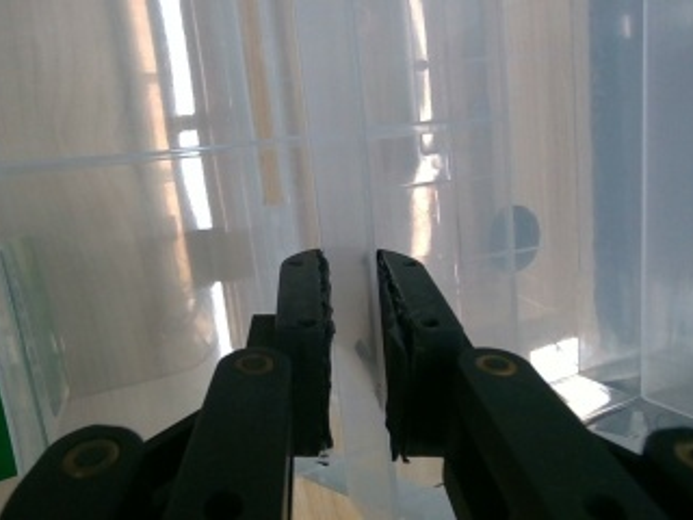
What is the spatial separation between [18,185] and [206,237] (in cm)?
9.4

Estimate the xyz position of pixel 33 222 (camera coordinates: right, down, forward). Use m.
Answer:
(-0.154, -0.019, 0.219)

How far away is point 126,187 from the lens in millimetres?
235

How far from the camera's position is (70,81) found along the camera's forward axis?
0.738 ft

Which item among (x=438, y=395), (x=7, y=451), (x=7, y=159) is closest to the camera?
(x=438, y=395)

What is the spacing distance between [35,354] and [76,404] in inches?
1.25

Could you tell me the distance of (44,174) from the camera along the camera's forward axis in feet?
0.726

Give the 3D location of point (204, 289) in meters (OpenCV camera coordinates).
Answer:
(-0.077, 0.016, 0.249)

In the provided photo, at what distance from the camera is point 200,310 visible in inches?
9.77

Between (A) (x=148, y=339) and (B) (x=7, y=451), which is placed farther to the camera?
(A) (x=148, y=339)

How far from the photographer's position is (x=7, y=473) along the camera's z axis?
16.2cm

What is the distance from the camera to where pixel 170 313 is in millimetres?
243

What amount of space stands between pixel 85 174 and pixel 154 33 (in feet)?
0.264

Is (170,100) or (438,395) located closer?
(438,395)

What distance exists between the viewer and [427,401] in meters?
0.079

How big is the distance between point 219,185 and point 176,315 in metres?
0.073

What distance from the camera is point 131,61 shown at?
0.761ft
